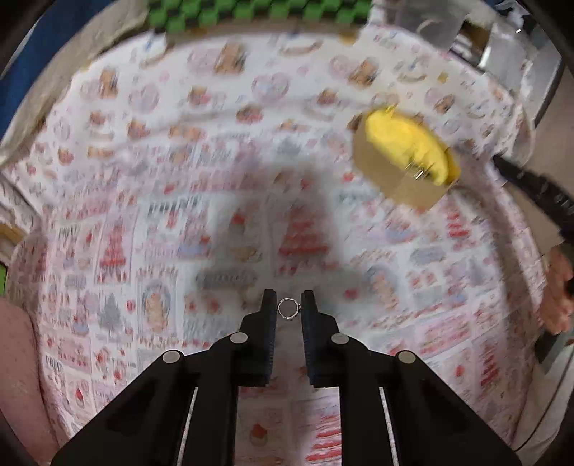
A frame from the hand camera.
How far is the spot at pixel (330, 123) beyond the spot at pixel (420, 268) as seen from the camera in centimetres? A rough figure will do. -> 7 centimeters.
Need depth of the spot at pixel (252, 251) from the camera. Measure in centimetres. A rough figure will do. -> 16 centimeters.
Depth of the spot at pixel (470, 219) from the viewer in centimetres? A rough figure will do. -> 19 centimeters.
